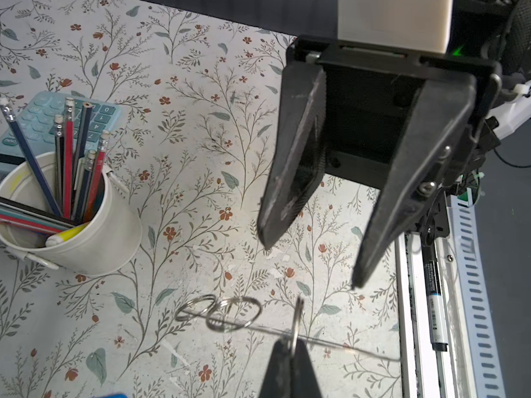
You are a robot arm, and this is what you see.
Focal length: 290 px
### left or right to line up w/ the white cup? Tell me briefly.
From what I can see, left.

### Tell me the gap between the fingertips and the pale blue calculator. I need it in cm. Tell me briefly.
44 cm, roughly.

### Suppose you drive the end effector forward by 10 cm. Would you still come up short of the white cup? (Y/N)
Y

